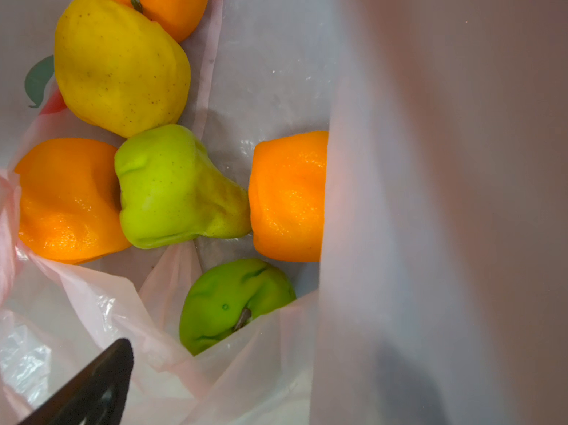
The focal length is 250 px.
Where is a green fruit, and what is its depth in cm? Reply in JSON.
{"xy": [245, 288], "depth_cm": 12.3}
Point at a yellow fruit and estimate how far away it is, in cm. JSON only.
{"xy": [121, 62], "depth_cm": 12.9}
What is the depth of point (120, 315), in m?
0.124
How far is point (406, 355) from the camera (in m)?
0.081
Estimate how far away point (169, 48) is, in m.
0.140
